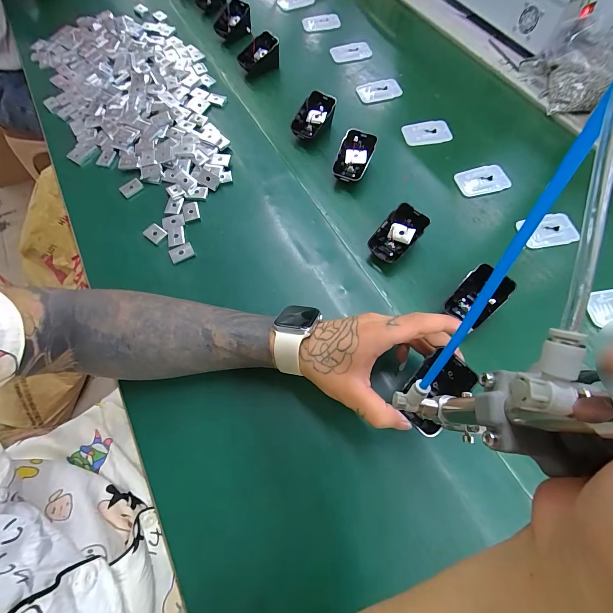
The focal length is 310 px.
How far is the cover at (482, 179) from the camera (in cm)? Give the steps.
Opposite edges: (457, 188), (507, 175)
Real span ≈ 7.0 cm
Span in the image = √((507 - 457)² + (188 - 175)²) = 52 px
Distance from the camera = focal length · real span / span in the image = 310 · 7.0 / 52 = 41.7 cm
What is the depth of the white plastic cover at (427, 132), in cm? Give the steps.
Opposite edges: (403, 137), (450, 129)
Real span ≈ 7.2 cm
Span in the image = √((450 - 403)² + (137 - 129)²) = 48 px
Distance from the camera = focal length · real span / span in the image = 310 · 7.2 / 48 = 46.5 cm
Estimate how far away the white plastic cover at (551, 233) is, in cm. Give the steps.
Opposite edges: (517, 230), (571, 221)
Real span ≈ 7.0 cm
Span in the image = √((571 - 517)² + (230 - 221)²) = 55 px
Distance from the camera = focal length · real span / span in the image = 310 · 7.0 / 55 = 39.5 cm
